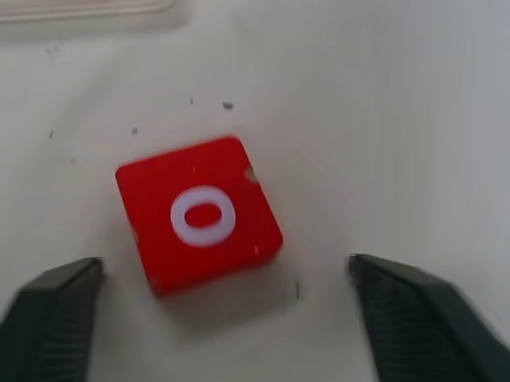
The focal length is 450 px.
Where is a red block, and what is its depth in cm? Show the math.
Position in the image: (198, 212)
Edges: (135, 233), (262, 191)
Size in the image = sqrt((262 - 135)**2 + (233 - 191)**2) = 134 px
Physical size ~ 3.1 cm
Distance from the camera = focal length * physical size / size in the image = 450 * 3.1 / 134 = 10.4 cm
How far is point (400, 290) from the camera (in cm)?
7.9
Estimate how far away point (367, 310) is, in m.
0.091
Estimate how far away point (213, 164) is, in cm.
10.7
